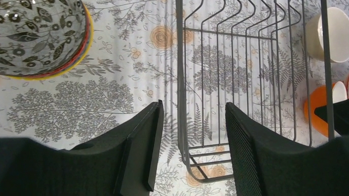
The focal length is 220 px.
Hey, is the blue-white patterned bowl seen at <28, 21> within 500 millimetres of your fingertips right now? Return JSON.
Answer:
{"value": true}
